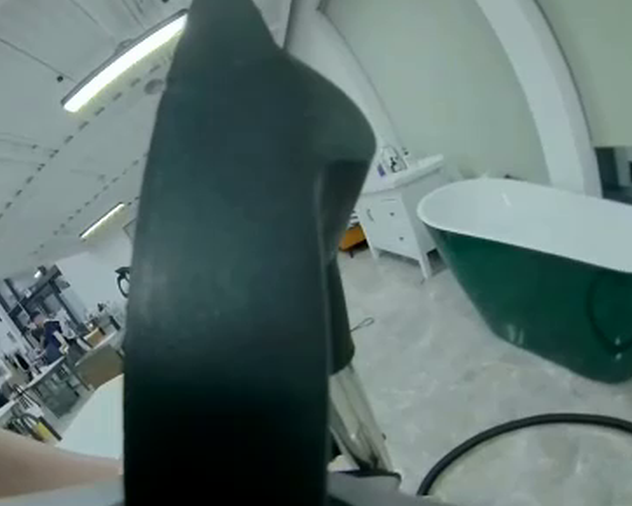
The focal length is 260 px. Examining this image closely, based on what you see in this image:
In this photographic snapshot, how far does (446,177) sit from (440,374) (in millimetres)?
1420

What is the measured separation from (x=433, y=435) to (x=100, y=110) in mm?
3613

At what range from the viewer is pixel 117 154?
3.048m

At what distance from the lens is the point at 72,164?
94.63 inches

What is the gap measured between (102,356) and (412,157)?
3352 mm

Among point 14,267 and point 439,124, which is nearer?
point 439,124

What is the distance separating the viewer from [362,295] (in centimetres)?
225.3

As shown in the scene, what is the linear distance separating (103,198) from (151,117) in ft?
6.453

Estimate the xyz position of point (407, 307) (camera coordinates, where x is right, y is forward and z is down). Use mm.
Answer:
(633, 1821, 350)

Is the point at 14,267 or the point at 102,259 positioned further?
the point at 102,259

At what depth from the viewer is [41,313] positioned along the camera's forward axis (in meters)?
3.558

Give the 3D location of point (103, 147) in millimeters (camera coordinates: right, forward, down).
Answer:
(-2501, 2663, -1520)

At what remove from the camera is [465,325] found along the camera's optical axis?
4.709ft

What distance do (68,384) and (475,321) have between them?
16.799 ft

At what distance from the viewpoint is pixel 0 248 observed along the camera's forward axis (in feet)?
7.261

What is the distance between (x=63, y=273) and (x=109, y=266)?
1193mm

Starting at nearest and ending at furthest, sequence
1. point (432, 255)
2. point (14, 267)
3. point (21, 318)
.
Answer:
point (432, 255) → point (14, 267) → point (21, 318)

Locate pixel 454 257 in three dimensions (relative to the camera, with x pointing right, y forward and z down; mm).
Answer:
(646, 1256, -2)

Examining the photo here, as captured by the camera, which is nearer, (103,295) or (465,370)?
(465,370)

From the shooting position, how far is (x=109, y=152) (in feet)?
9.357

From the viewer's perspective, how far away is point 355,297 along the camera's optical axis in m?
2.278

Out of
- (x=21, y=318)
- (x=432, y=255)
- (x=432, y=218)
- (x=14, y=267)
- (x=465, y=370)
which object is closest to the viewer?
(x=465, y=370)

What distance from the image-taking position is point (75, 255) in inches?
161.82
